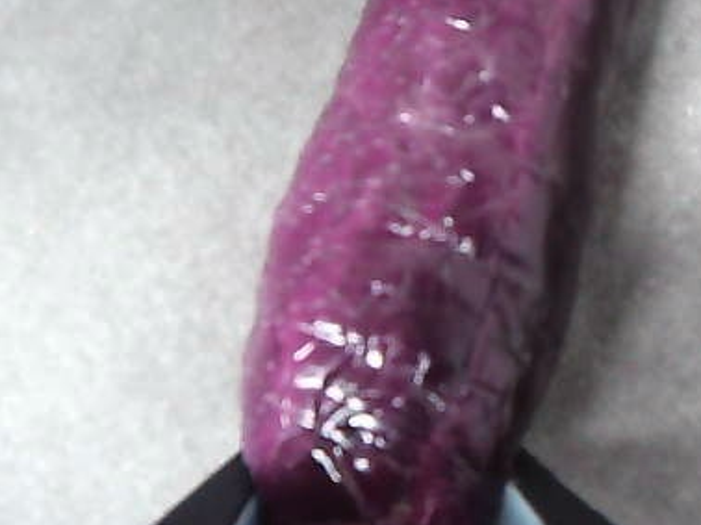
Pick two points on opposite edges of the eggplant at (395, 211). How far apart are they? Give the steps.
True span ~ 3.6 cm
Edges: (288, 190), (548, 243)
Span in pixels = sqrt((548 - 288)**2 + (243 - 190)**2) = 265 px
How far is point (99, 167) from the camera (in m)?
0.148
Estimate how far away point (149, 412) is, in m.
0.144
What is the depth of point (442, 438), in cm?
9.9
